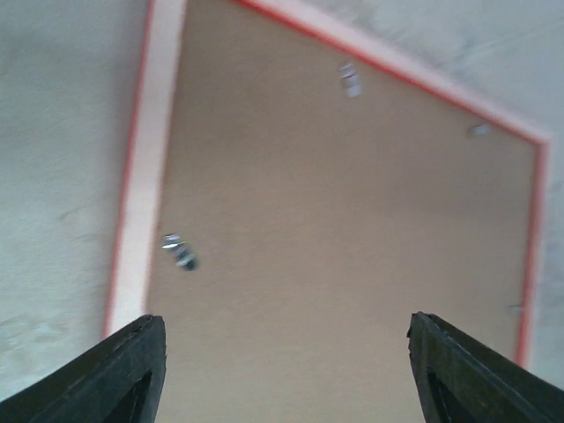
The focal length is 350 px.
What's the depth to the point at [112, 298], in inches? About 7.1 inches.
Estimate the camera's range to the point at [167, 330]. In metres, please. The depth is 0.187 metres.
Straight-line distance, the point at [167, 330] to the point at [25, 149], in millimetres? Roughly 114 millimetres.
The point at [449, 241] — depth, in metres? Estimated at 0.312 metres.
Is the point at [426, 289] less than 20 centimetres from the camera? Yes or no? No
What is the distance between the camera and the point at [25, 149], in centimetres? Looks like 15.9 centimetres.
